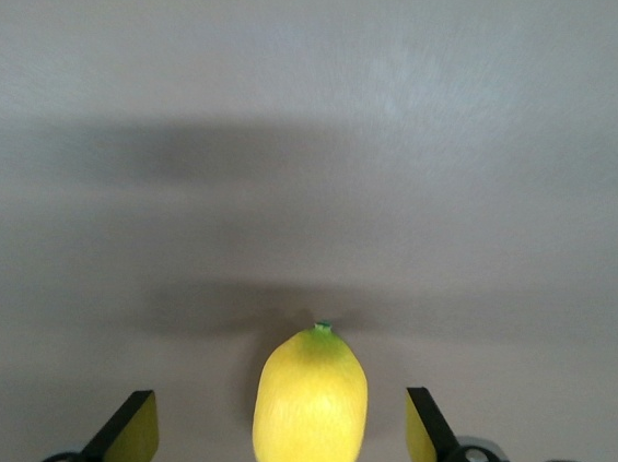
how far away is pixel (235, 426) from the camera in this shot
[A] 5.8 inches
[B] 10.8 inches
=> B
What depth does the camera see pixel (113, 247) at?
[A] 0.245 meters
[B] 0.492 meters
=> A
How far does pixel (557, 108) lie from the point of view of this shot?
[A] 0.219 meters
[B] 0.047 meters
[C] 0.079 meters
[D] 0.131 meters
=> A
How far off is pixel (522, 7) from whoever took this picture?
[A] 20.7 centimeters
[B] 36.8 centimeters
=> A
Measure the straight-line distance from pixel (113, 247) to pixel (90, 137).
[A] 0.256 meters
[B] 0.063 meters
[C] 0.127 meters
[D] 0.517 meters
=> B
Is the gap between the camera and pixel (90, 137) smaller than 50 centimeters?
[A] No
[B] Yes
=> B
